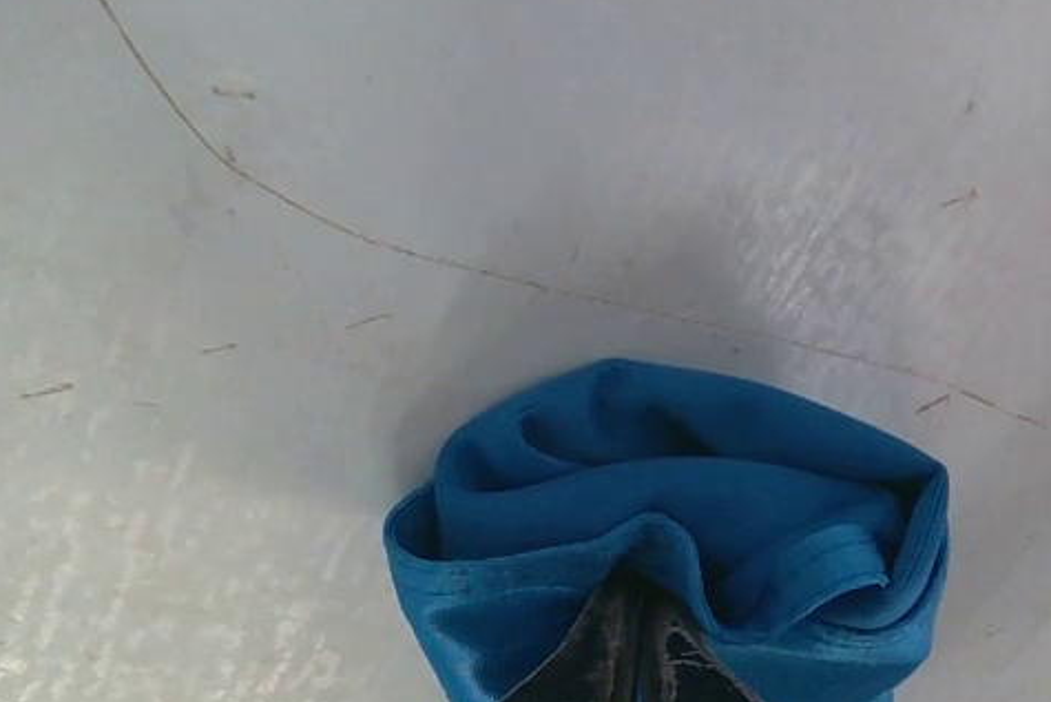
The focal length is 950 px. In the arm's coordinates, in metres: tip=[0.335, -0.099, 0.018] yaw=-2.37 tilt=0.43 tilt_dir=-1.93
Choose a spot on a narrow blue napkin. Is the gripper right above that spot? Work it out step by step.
Narrow blue napkin: pixel (682, 472)
Going straight down, the gripper lands at: (620, 563)
Error right in the image ~ 0.006 m
Error up in the image ~ 0.026 m
Image right, in the arm's axes = (cos(yaw), sin(yaw)) = (cos(-2.37), sin(-2.37)) = (-0.717, -0.697)
Image up, in the arm's axes = (-sin(yaw), cos(yaw)) = (0.697, -0.717)
Move = error right * image right + error up * image up = 0.006 * (-0.717, -0.697) + 0.026 * (0.697, -0.717) = (0.014, -0.023) m
Target = tip + move = (0.335, -0.099) + (0.014, -0.023) = (0.349, -0.122) m
Length of the move = sqrt(0.014**2 + (-0.023)**2) = 0.027 m
Lined up (within 0.02 m)? 0.027 >= 0.02, so no
